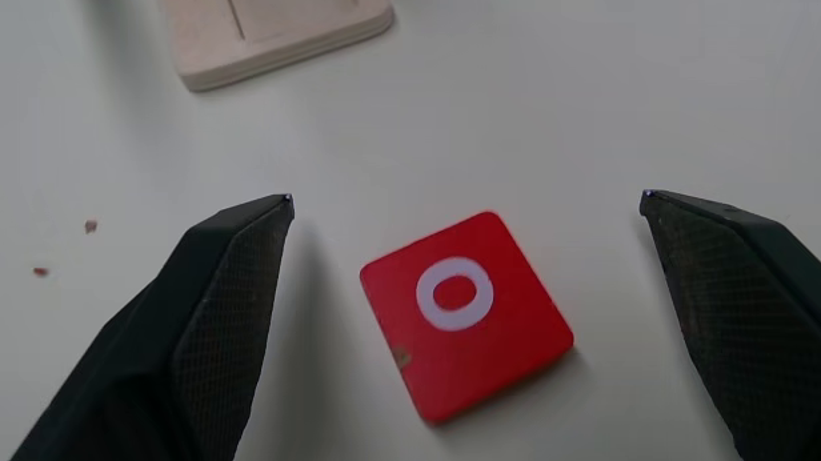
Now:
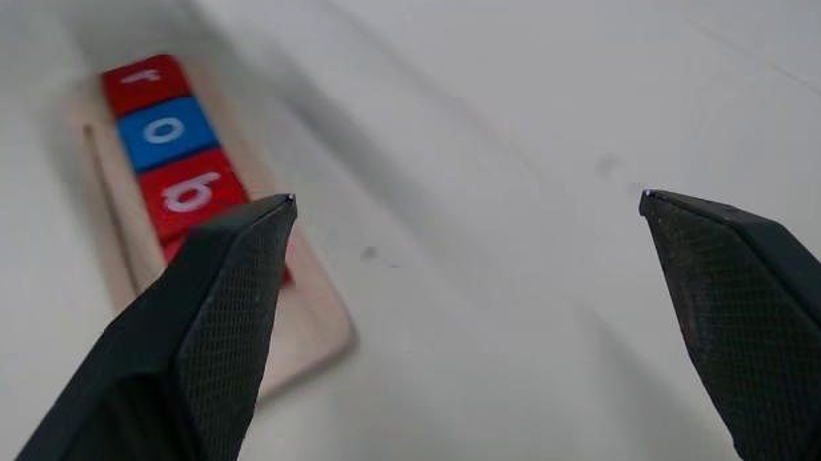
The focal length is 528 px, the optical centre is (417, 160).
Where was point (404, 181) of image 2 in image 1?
out of view
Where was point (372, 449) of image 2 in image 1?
[398, 113]
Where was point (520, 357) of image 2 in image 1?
[568, 59]
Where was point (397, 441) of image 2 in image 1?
[425, 111]
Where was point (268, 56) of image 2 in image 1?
out of view
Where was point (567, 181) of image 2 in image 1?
out of view
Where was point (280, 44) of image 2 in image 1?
out of view
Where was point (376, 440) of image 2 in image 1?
[403, 107]
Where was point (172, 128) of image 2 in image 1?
out of view
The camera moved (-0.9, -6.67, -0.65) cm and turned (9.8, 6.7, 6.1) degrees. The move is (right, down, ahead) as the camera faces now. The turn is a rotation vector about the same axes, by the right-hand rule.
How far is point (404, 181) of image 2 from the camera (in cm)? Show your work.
Same point in image 1: out of view, so can't triangulate
Estimated depth ≈ 20.8 cm
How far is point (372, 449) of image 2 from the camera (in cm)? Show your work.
Same point in image 1: (398, 113)
Lens distortion: small
With the camera's turn undone = (398, 113) rotated by (-9.8, -6.7, -6.1) degrees = (335, 209)
Disparity in y = 209 - 449 = -240 px
Pixels from centre = 209 - 160 = 49 px
Depth = (focal length · move down - pixels from centre · move ahead) / disparity = (528 · (-6.67) - 49 · (-0.65)) / (-240) = (-3521.76 - (-31.85)) / (-240) = -3489.91 / (-240) = 14.5 cm
